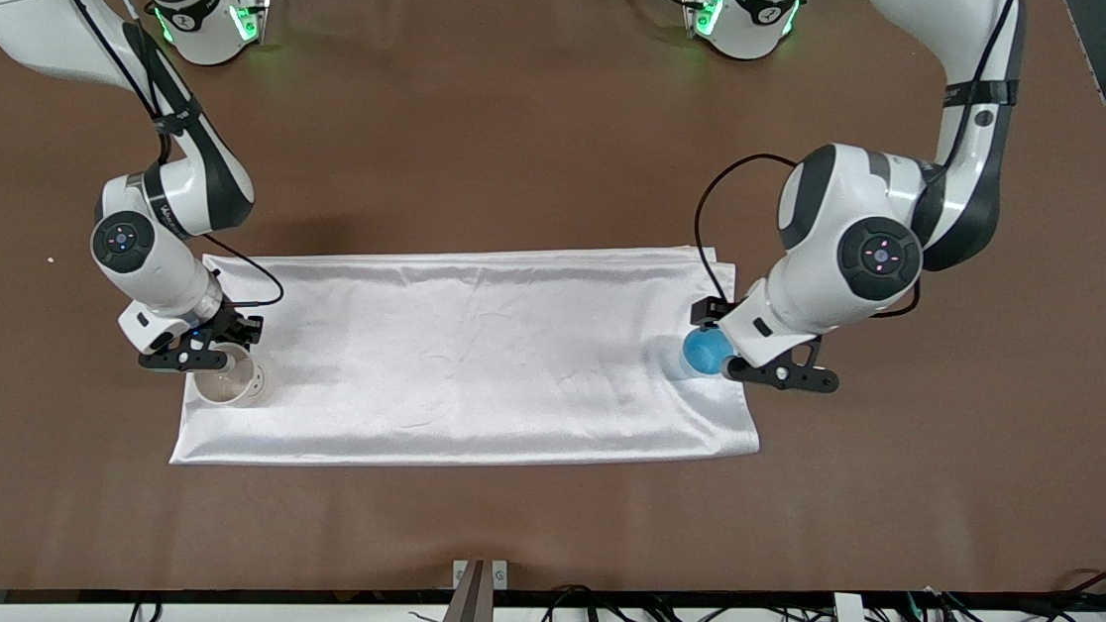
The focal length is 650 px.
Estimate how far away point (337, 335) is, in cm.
108.1
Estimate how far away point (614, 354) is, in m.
1.060
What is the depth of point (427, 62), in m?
1.255
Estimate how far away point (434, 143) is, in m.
1.202
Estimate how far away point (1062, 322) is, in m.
1.066
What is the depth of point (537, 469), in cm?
99.9
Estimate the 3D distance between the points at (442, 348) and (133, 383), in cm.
51.0
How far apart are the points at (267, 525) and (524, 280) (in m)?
0.552
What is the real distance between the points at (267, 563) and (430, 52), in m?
0.928
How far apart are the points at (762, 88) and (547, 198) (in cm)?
47.1
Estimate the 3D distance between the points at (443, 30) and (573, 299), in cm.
59.7
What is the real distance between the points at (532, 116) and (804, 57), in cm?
53.6
